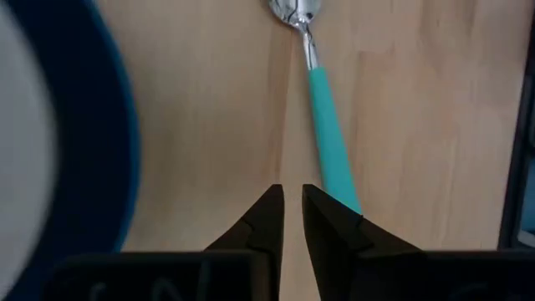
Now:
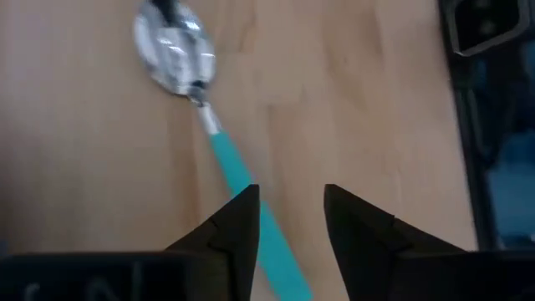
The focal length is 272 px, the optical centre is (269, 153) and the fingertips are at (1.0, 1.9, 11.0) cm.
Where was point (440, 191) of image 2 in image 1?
[486, 166]
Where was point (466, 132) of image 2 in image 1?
[526, 116]
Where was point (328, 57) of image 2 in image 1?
[424, 16]
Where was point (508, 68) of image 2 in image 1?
out of view
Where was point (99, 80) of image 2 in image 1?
out of view
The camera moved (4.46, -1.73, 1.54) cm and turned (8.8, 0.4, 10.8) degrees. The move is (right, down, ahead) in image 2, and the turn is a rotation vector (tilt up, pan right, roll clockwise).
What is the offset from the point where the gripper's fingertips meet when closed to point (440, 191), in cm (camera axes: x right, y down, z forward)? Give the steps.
Match in image 1: (486, 166)
Lens distortion: small
Corrected for the turn = (486, 166) rotated by (-8.8, -0.4, -10.8) degrees = (487, 167)
Parallax in x = 487 - 440 = 47 px
Pixels from centre = 487 - 269 = 218 px
Depth = (focal length · move right - pixels from centre · move ahead) / parallax = (272 · 4.46 - 218 · 1.54) / 47 = (1213.12 - 335.72) / 47 = 877.4 / 47 = 18.7 cm
Right of the camera = (x - centre x) · depth / focal length = (440 - 269) · 18.7 / 272 = 11.8 cm
Down from the camera = (y - centre y) · depth / focal length = (191 - 153) · 18.7 / 272 = 2.6 cm
Offset = (right, down, depth) - fingertips = (11.8, 2.6, 18.7) - (1.0, 1.9, 11.0) = (10.8, 0.7, 7.7) cm
If I closed now, would that point be between the fingertips? no
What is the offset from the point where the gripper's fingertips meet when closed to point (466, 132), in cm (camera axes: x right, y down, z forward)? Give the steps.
Match in image 1: (526, 116)
Lens distortion: small
Corrected for the turn = (526, 116) rotated by (-8.8, -0.4, -10.8) degrees = (510, 112)
Parallax in x = 510 - 466 = 44 px
Pixels from centre = 510 - 269 = 241 px
Depth = (focal length · move right - pixels from centre · move ahead) / parallax = (272 · 4.46 - 241 · 1.54) / 44 = (1213.12 - 371.14) / 44 = 841.98 / 44 = 19.1 cm
Right of the camera ≈ 14.1 cm
Down from the camera ≈ -1.5 cm
Offset = (right, down, depth) - fingertips = (14.1, -1.5, 19.1) - (1.0, 1.9, 11.0) = (13.1, -3.4, 8.1) cm
If I closed now, would that point be between the fingertips? no
